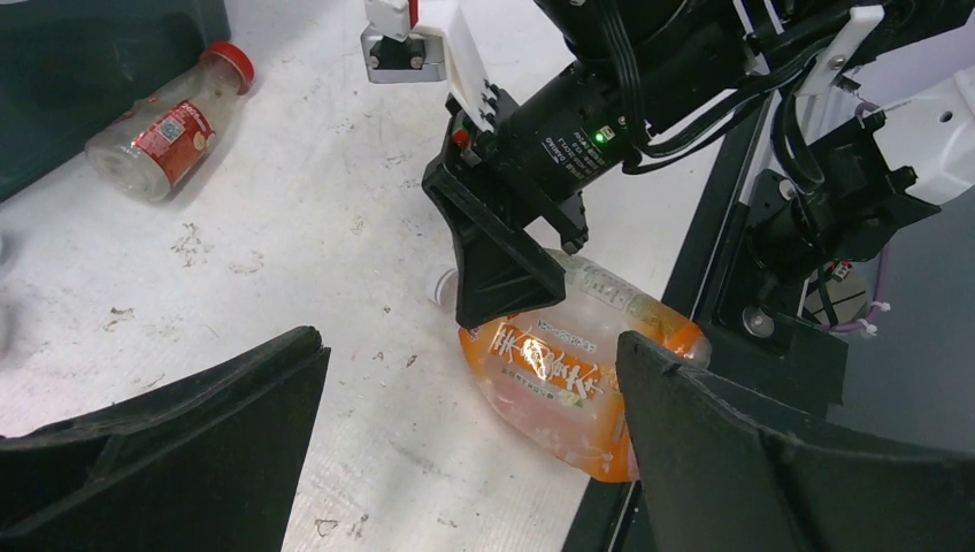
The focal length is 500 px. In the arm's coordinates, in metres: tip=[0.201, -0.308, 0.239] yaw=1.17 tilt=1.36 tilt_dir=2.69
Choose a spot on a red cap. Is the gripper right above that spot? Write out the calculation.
Red cap: pixel (221, 48)
Spot straight below the gripper: (417, 448)
Gap right in the picture ≈ -0.186 m
Gap up in the picture ≈ 0.303 m
Picture right, in the arm's axes = (cos(yaw), sin(yaw)) = (cos(1.17), sin(1.17)) = (0.390, 0.921)
Picture up, in the arm's axes = (-sin(yaw), cos(yaw)) = (-0.921, 0.390)
Move = gap right × picture right + gap up × picture up = -0.186 × (0.390, 0.921) + 0.303 × (-0.921, 0.390) = (-0.352, -0.053) m
Target = tip + move = (0.201, -0.308) + (-0.352, -0.053) = (-0.151, -0.361) m
Distance to move = √((-0.352)² + (-0.053)²) = 0.356 m
Lined up (within 0.02 m)? 0.356 ≥ 0.02, so no
